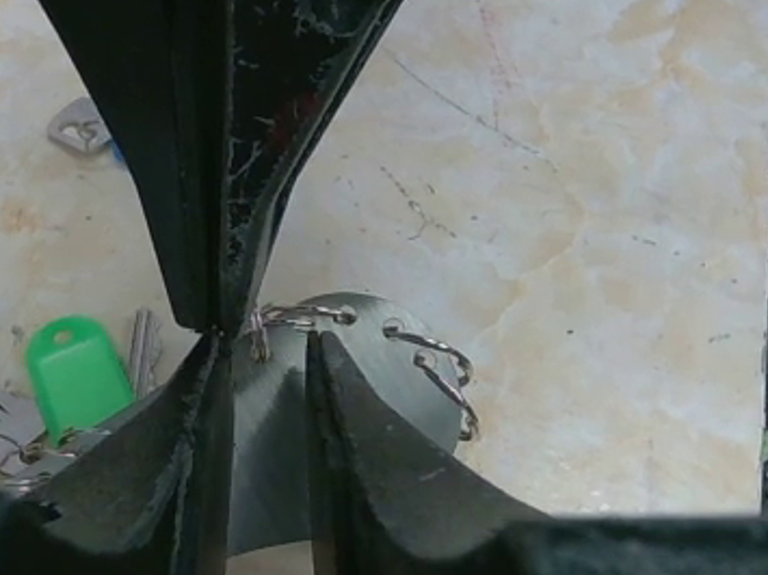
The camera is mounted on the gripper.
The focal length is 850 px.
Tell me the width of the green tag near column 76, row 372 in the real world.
Side to side, the width of the green tag near column 76, row 372 is about 2 cm.
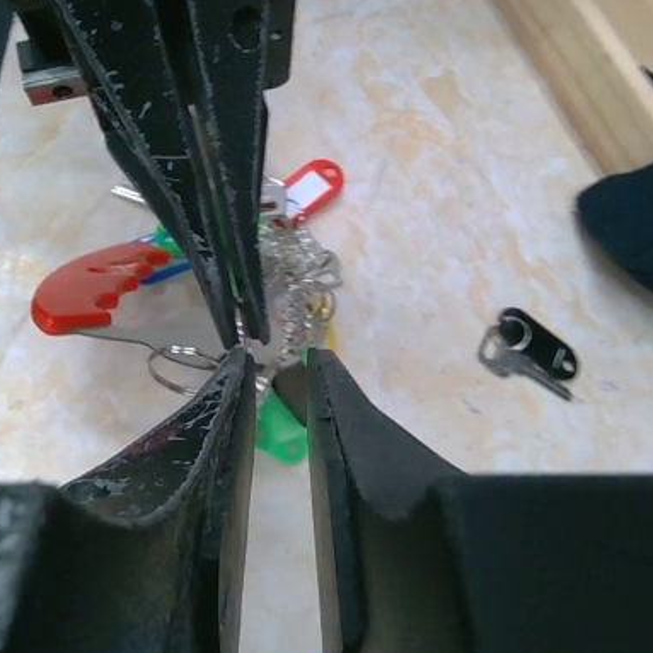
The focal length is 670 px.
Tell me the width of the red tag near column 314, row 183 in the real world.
Side to side, the width of the red tag near column 314, row 183 is about 2 cm.
